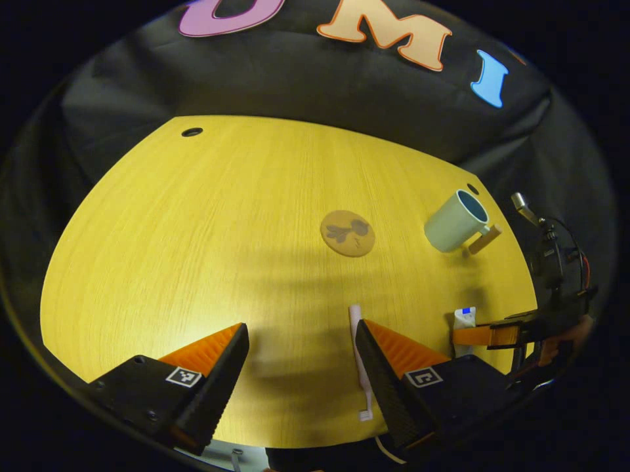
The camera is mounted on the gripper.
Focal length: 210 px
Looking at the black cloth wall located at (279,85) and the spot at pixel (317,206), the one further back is the black cloth wall located at (279,85).
